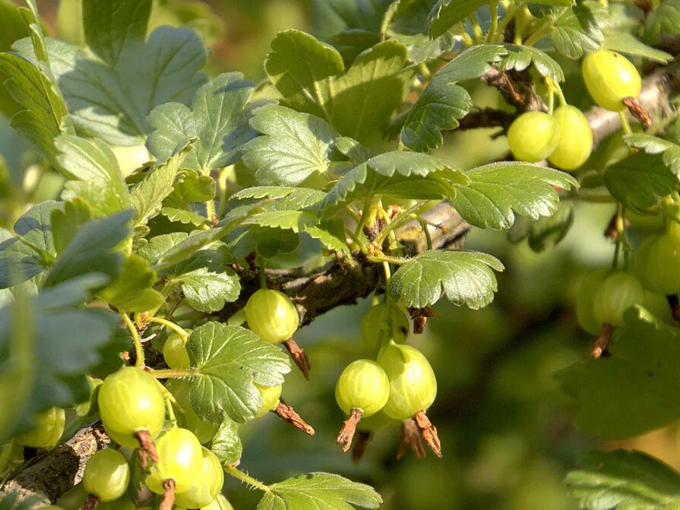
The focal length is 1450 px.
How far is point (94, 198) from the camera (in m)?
0.305
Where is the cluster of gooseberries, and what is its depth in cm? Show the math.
Location: (388, 384)
Edges: (383, 300), (400, 455)
Size in pixels = sqrt((400 - 383)^2 + (455 - 300)^2) = 156 px
True size: about 3.7 cm
Depth = focal length * true size / size in pixels = 1450 * 3.7 / 156 = 34.4 cm
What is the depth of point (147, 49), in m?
0.402
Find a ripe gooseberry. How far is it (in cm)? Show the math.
Location: (131, 406)
Edges: (129, 368), (132, 447)
Size in pixels = sqrt((132 - 129)^2 + (447 - 368)^2) = 79 px
True size: about 1.6 cm
Depth = focal length * true size / size in pixels = 1450 * 1.6 / 79 = 29.4 cm
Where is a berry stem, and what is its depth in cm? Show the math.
Location: (135, 340)
Edges: (122, 311), (144, 366)
Size in pixels = sqrt((144 - 122)^2 + (366 - 311)^2) = 59 px
True size: about 1.3 cm
Depth = focal length * true size / size in pixels = 1450 * 1.3 / 59 = 31.9 cm
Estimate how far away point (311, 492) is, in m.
0.335
